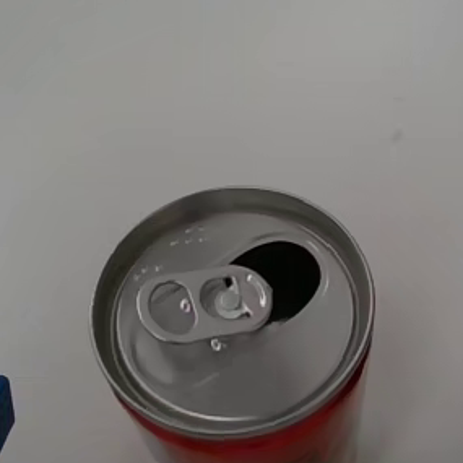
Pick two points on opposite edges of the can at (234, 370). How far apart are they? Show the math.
True size ≈ 4.6 cm
Edges: (96, 353), (360, 386)
Size in the image = √((360 - 96)² + (386 - 353)²) = 266 px
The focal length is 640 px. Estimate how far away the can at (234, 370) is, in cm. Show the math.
Distance from the camera = focal length · true size / size in the image = 640 · 4.6 / 266 = 11.1 cm
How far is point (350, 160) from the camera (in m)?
0.28
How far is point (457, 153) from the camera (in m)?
0.27
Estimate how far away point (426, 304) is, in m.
0.23
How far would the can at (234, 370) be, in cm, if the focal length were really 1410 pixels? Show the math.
Distance from the camera = focal length · true size / size in the image = 1410 · 4.6 / 266 = 24.4 cm
